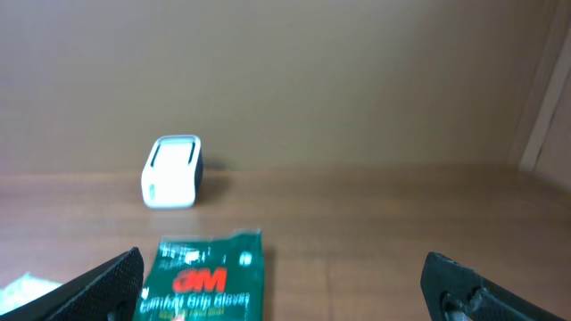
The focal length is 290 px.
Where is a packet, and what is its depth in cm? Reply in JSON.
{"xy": [202, 285], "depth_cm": 31.4}
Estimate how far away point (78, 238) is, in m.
0.422
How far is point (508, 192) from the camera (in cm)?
52.9
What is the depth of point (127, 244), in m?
0.407
